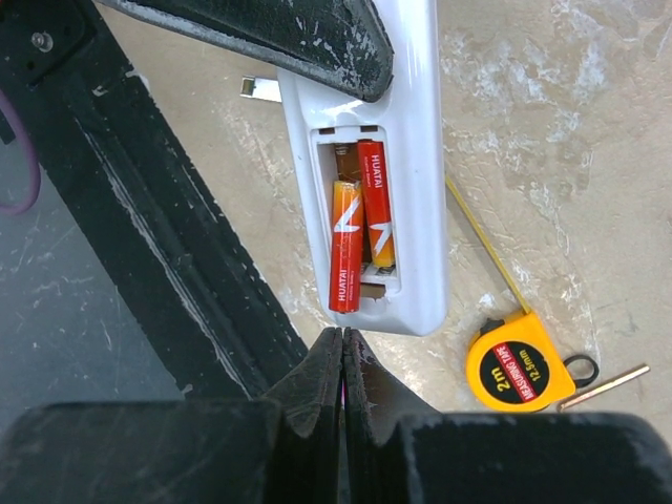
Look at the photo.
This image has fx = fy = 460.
> Which is at a greater distance from the camera, point (663, 314) or point (265, 298)?
Point (265, 298)
> Guess how far point (11, 77) is from the lens.
34.3 centimeters
> Next: depth of point (118, 140) minus depth of point (481, 306).
4.8 centimeters
